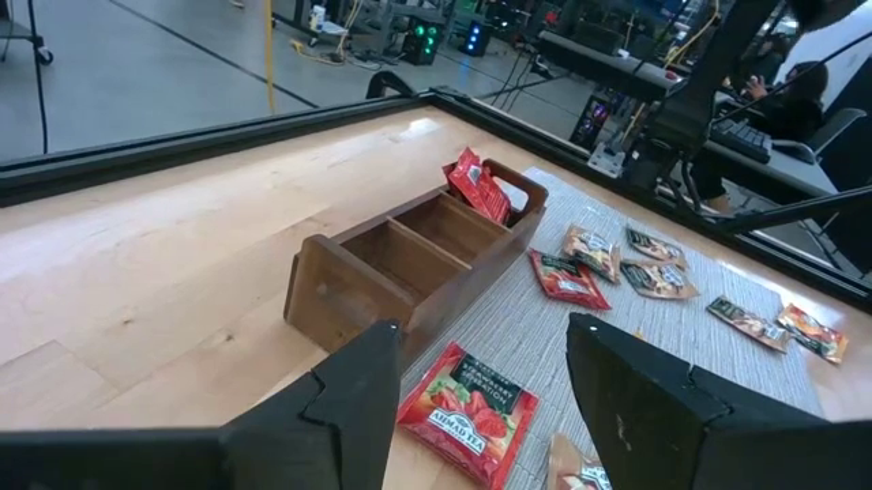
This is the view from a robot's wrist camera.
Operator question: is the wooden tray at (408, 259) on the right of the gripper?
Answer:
No
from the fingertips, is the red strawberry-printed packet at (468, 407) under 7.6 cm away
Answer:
No
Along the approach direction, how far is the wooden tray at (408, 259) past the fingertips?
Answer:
18.4 cm
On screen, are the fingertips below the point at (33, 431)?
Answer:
No
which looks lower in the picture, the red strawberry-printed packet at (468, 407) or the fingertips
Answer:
The red strawberry-printed packet at (468, 407)
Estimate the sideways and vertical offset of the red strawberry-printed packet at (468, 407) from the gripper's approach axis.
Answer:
0.5 cm to the right, then 11.4 cm down
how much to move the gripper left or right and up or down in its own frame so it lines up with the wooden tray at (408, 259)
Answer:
3.2 cm to the left, then 5.4 cm down
